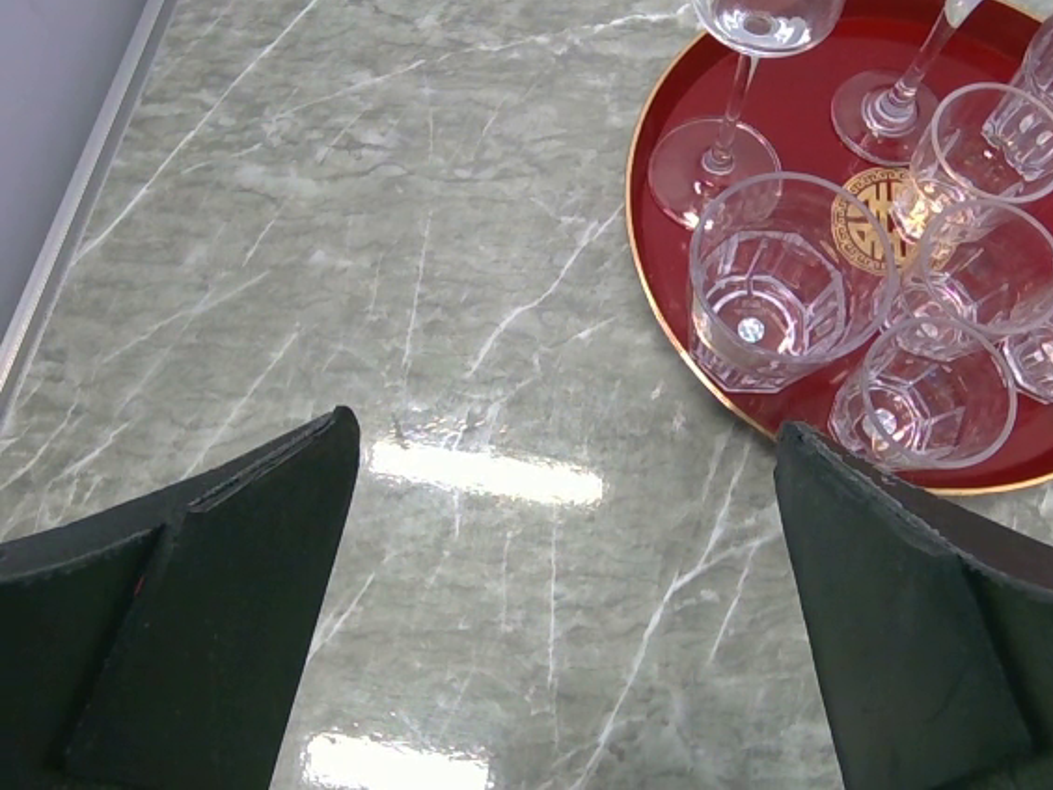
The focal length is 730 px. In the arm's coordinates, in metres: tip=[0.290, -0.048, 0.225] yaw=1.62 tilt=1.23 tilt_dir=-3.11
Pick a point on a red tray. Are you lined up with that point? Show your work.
Red tray: at (888, 15)
Spot straight below the gripper: (563, 537)
Error right in the picture ≈ 0.188 m
Error up in the picture ≈ 0.307 m
Picture right, in the arm's axes = (cos(yaw), sin(yaw)) = (cos(1.62), sin(1.62)) = (-0.049, 0.999)
Picture up, in the arm's axes = (-sin(yaw), cos(yaw)) = (-0.999, -0.049)
Move = error right · picture right + error up · picture up = 0.188 · (-0.049, 0.999) + 0.307 · (-0.999, -0.049) = (-0.316, 0.173) m
Target = tip + move = (0.290, -0.048) + (-0.316, 0.173) = (-0.026, 0.125) m
Length of the move = √((-0.316)² + 0.173²) = 0.360 m
Lined up (within 0.02 m)? 0.360 ≥ 0.02, so no
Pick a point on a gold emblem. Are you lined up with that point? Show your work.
Gold emblem: at (876, 185)
Spot straight below the gripper: (563, 537)
Error right in the picture ≈ 0.170 m
Error up in the picture ≈ 0.193 m
Picture right, in the arm's axes = (cos(yaw), sin(yaw)) = (cos(1.62), sin(1.62)) = (-0.049, 0.999)
Picture up, in the arm's axes = (-sin(yaw), cos(yaw)) = (-0.999, -0.049)
Move = error right · picture right + error up · picture up = 0.170 · (-0.049, 0.999) + 0.193 · (-0.999, -0.049) = (-0.201, 0.160) m
Target = tip + move = (0.290, -0.048) + (-0.201, 0.160) = (0.089, 0.112) m
Length of the move = √((-0.201)² + 0.160²) = 0.257 m
Lined up (within 0.02 m)? 0.257 ≥ 0.02, so no
